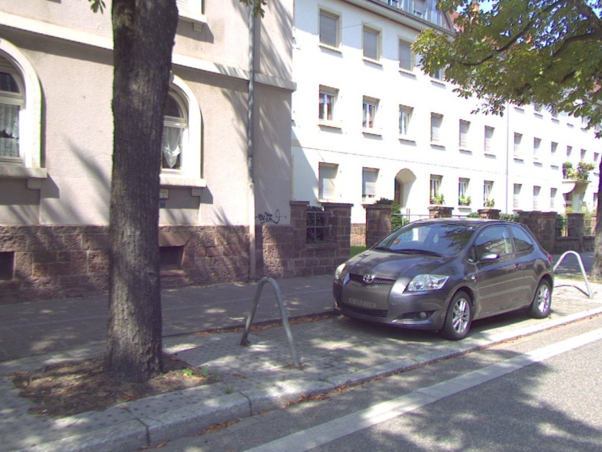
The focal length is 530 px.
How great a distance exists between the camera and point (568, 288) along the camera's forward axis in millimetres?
11892

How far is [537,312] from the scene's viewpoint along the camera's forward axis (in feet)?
28.9

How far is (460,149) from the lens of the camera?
28555 millimetres

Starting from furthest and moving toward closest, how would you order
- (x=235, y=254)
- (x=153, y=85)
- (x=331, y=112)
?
(x=331, y=112) > (x=235, y=254) > (x=153, y=85)

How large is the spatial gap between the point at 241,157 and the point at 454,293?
17.2ft

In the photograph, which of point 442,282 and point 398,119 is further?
point 398,119

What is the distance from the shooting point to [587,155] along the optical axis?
124 ft

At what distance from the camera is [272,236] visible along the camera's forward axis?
11.1 metres

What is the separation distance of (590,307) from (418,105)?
57.2 feet

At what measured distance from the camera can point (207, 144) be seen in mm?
9955

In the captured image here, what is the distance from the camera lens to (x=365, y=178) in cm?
2335

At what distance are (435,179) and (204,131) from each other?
63.4 feet

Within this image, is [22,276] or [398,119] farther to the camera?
[398,119]

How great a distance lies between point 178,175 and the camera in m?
9.41

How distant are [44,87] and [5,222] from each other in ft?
6.85

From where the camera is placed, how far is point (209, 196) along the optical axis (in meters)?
10.0

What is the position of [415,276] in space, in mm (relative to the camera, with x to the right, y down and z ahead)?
(1378, 590, 6706)

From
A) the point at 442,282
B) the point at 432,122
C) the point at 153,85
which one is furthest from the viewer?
the point at 432,122

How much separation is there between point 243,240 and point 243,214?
501 mm

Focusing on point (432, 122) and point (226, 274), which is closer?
point (226, 274)

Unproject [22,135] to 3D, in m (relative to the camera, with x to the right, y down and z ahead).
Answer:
(-4.28, -1.34, 7.64)

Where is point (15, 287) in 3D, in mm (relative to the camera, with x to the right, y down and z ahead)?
(-4251, 882, 7443)

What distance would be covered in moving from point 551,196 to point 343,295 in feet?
110
